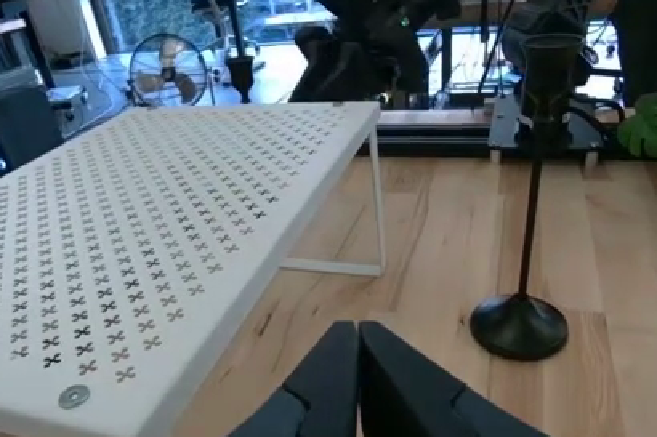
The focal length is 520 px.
Which side would I find the white platform on relative to my fingers, left or right? -> left
30 centimetres forward along the gripper axis — would that still leave it short of the white platform? Return a boolean. -> False
